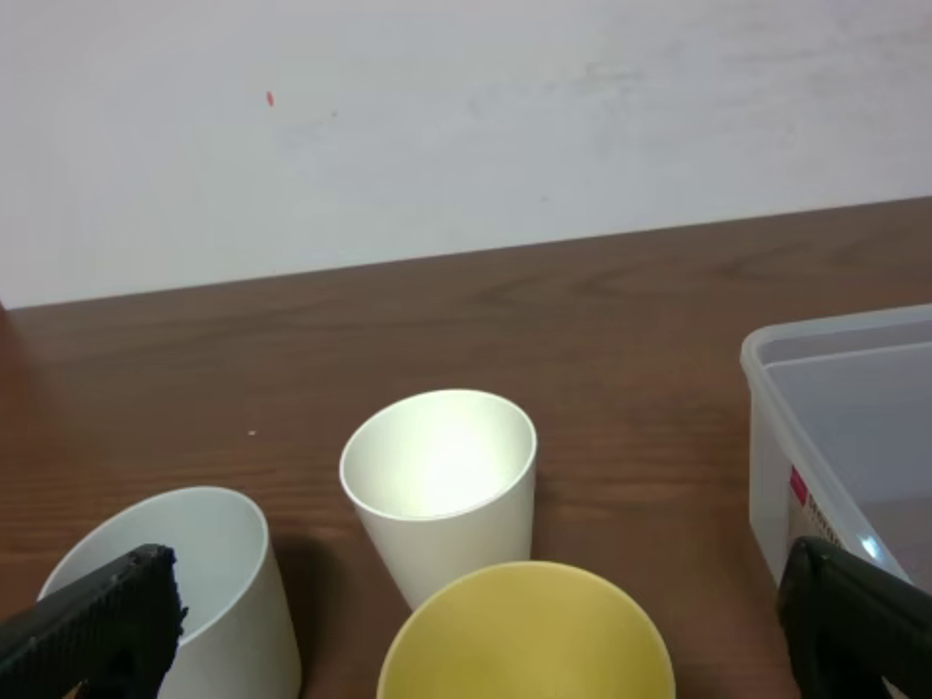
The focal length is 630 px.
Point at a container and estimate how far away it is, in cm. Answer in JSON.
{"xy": [917, 400], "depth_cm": 27.0}
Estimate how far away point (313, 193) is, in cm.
58.1
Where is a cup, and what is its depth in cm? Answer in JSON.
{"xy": [437, 459], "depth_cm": 29.4}
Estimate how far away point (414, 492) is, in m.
0.292
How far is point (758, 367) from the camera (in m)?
0.251
